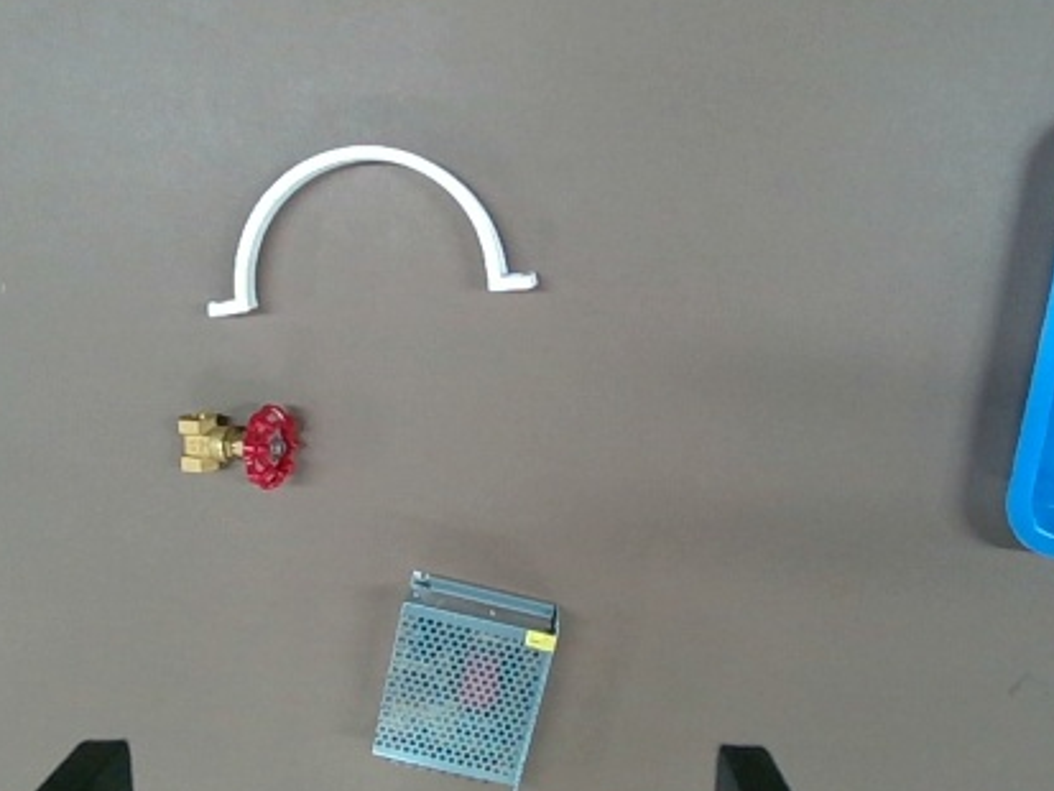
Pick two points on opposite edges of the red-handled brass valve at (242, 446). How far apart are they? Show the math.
Physical size ≈ 7.1 cm
Edge pixels: (185, 446), (297, 446)
Size in the image = 297 − 185 = 112 px
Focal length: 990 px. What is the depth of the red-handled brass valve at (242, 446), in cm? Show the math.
Depth = focal length × physical size ÷ size in the image = 990 × 7.1 ÷ 112 = 62.8 cm
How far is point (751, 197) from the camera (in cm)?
59.0
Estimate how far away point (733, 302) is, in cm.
60.4
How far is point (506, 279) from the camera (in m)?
0.585
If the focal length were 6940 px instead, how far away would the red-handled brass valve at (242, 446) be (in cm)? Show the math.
Depth = focal length × physical size ÷ size in the image = 6940 × 7.1 ÷ 112 = 439.9 cm
